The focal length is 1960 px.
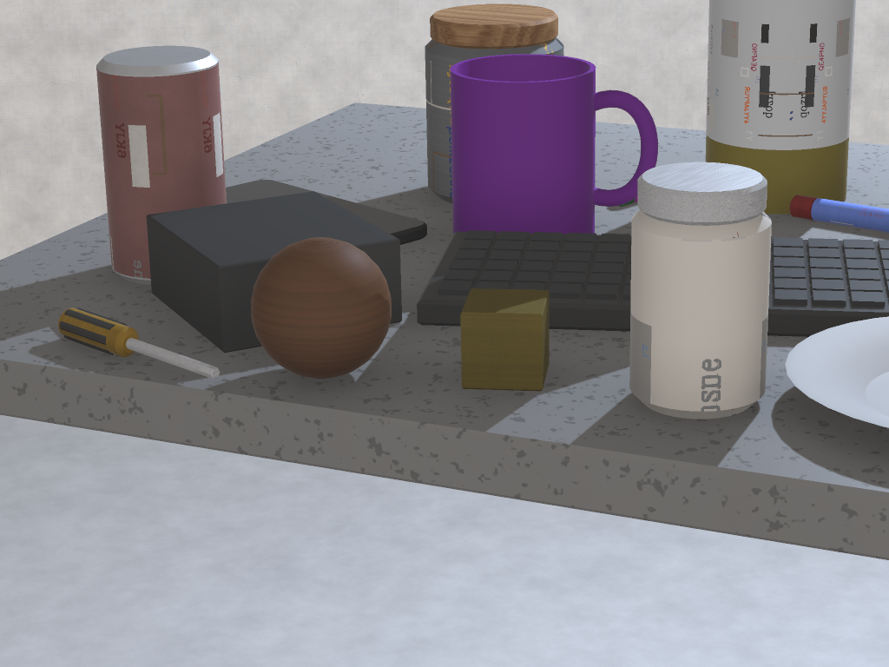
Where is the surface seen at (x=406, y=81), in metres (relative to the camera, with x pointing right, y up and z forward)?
(-0.070, 0.465, 3.619)

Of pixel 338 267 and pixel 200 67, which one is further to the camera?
pixel 200 67

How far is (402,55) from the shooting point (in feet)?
11.821

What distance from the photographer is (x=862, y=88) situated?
368.1cm

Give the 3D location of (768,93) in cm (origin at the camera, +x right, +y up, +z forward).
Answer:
(19.4, 14.3, 117.2)

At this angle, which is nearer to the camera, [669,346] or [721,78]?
[669,346]

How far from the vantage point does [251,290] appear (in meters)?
0.969

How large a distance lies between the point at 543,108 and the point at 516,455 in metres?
0.299

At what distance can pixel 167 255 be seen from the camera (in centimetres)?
103.0

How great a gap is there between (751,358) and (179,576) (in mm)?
1673

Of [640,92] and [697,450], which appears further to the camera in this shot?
[640,92]

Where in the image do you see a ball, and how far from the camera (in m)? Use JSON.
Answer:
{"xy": [321, 307], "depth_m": 0.897}

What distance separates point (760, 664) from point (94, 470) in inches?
41.01

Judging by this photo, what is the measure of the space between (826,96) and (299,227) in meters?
0.352

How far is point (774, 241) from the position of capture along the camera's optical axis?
3.545 feet

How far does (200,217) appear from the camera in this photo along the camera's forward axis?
1043mm

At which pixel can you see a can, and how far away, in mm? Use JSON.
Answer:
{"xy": [157, 142], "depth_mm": 1051}

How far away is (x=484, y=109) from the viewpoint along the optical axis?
1.105 metres

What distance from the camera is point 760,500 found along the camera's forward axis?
32.24 inches
